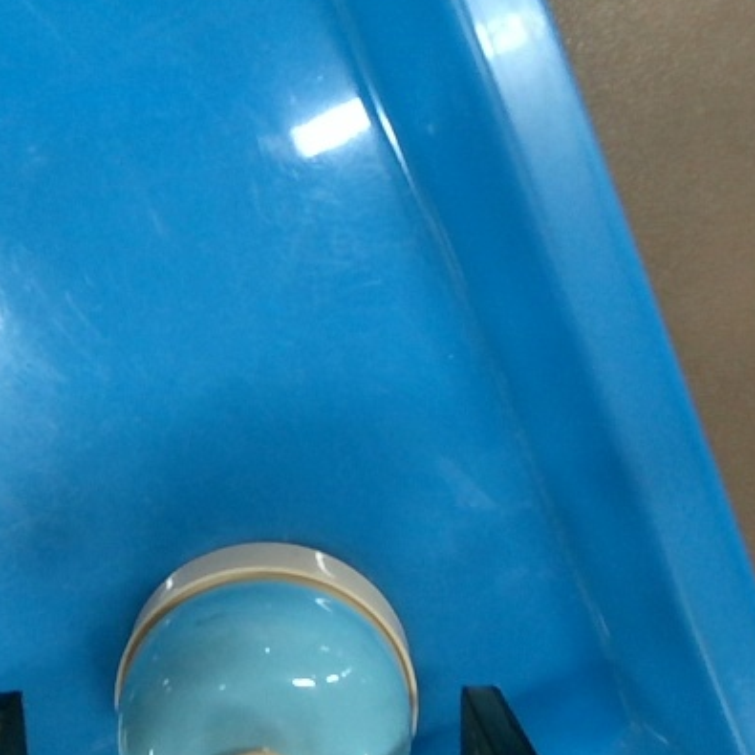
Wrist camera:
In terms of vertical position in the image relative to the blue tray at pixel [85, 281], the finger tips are further down.
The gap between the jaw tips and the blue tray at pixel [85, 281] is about 0.097 m.
